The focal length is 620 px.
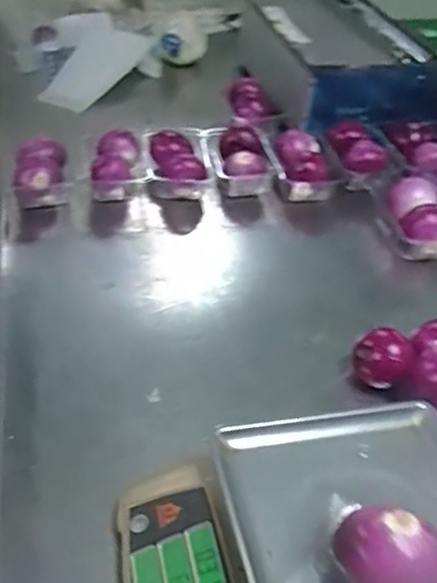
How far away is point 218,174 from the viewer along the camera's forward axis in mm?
1073

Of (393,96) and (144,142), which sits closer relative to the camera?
(144,142)

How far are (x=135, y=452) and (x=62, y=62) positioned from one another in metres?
0.929

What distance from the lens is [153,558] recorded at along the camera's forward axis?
57.4cm

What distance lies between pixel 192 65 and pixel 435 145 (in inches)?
25.02

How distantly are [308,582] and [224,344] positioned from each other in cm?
37.3

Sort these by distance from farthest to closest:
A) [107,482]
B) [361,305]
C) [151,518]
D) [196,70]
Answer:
[196,70]
[361,305]
[107,482]
[151,518]

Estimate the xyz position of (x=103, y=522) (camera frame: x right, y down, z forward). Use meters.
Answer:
(-0.125, 0.252, 0.658)

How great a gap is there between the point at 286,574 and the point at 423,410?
0.234m

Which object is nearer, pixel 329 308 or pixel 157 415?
pixel 157 415

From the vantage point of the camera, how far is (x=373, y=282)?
0.984 metres

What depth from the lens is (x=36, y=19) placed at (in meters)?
1.507

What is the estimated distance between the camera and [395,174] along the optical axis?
3.785 feet

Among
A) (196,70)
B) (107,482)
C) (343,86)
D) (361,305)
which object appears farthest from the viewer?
(196,70)

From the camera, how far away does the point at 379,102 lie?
4.052 ft

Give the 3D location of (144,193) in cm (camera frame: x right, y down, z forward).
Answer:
(-12.9, -16.9, 106.6)

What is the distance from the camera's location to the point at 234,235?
3.412 ft

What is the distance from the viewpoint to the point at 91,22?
155.5cm

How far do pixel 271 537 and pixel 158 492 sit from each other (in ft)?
0.443

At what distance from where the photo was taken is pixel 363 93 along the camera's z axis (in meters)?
1.218

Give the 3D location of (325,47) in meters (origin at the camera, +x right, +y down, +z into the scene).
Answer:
(0.210, -0.482, 1.255)

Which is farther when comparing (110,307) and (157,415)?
(110,307)

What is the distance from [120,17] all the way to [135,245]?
3.061 ft
